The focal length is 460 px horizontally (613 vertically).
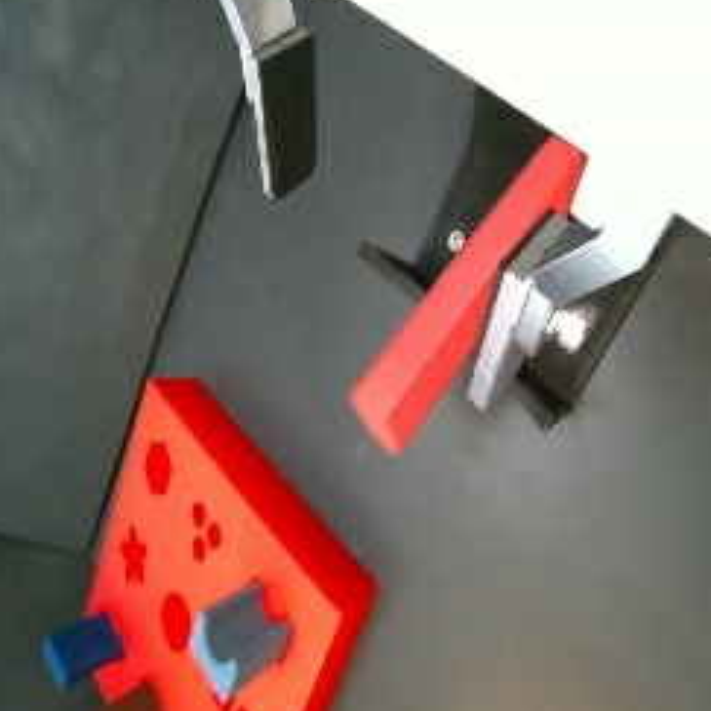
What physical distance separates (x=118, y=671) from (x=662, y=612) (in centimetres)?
43.1

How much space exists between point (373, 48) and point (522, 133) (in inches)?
5.30

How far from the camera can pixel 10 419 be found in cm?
45.2

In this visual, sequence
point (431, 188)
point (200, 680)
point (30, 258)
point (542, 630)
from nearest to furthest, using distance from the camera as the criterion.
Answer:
point (542, 630)
point (431, 188)
point (200, 680)
point (30, 258)

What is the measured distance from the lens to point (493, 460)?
0.950 ft

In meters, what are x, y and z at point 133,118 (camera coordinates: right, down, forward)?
(-0.191, -0.153, 0.387)

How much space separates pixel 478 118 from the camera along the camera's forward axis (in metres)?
0.280

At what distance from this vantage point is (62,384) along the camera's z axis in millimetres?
454

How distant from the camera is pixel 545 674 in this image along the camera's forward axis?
271 millimetres

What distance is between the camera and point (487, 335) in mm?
118

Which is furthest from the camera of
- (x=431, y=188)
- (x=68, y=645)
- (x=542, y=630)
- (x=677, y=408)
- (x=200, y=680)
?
(x=68, y=645)

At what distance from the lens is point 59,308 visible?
0.429 meters

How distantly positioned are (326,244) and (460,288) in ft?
0.536

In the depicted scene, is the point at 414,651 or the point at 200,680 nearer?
the point at 414,651

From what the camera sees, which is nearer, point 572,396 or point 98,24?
point 572,396

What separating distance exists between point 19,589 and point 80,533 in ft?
0.218

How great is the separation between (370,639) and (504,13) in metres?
0.326

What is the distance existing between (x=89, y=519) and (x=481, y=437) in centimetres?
45.1

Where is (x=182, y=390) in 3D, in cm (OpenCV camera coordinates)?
(-15.4, 2.3, 40.5)

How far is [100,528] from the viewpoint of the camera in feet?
1.689

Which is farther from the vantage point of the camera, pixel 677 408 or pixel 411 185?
pixel 411 185

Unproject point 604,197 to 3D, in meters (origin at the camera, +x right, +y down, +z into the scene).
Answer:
(0.048, -0.023, 0.089)

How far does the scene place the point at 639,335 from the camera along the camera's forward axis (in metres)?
0.249
